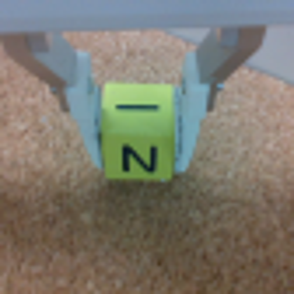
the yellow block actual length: 1.8 inches.
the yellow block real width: 1.3 inches.
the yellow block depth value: 6.8 inches.
